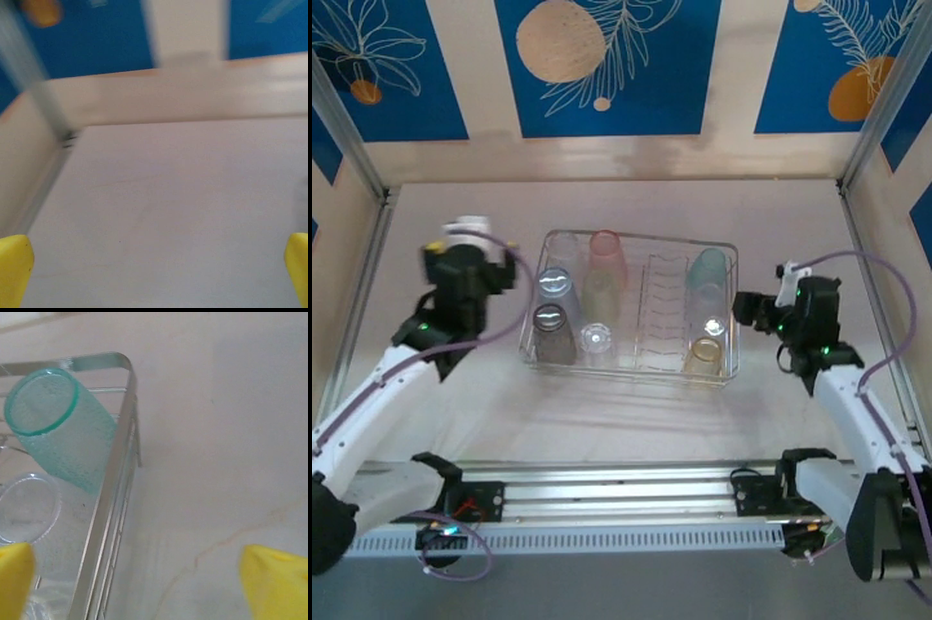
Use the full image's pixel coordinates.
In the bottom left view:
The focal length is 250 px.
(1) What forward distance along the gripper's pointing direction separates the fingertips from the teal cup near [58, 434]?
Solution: Around 0.080m to go.
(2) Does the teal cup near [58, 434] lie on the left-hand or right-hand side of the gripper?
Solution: Pretty sure it's left.
